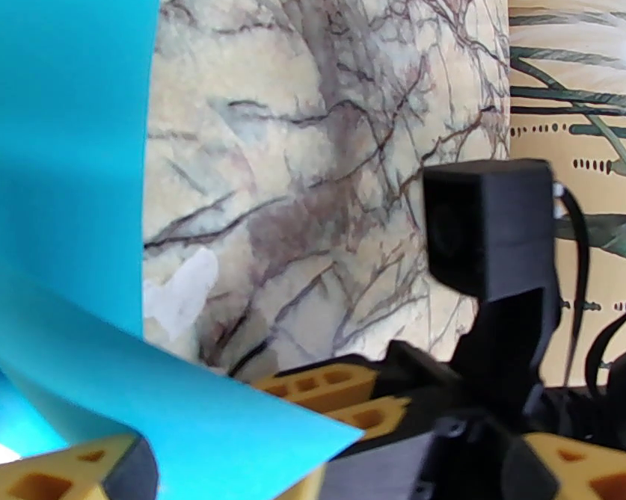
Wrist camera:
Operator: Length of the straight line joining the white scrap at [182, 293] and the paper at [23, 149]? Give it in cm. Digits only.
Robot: 7.0
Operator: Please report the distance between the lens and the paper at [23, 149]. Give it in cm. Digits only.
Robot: 10.3
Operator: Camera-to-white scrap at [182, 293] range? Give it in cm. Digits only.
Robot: 15.5
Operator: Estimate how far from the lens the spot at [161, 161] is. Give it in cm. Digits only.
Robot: 14.1
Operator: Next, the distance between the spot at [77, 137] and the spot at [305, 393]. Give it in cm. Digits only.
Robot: 10.9
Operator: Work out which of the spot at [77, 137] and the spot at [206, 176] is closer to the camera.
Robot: spot at [77, 137]
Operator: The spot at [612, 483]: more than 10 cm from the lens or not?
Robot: No
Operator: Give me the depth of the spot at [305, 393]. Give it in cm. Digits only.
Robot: 16.7
